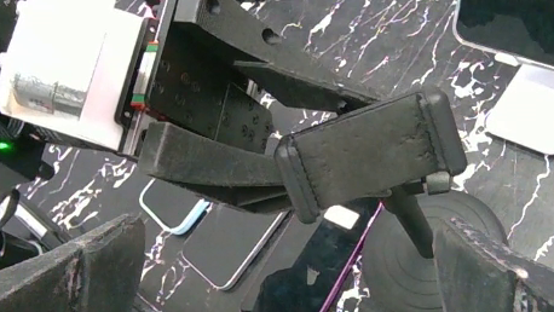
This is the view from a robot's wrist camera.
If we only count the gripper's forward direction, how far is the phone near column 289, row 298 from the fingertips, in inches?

Around 4.4 in forward.

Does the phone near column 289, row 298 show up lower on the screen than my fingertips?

Yes.

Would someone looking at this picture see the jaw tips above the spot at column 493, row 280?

Yes.

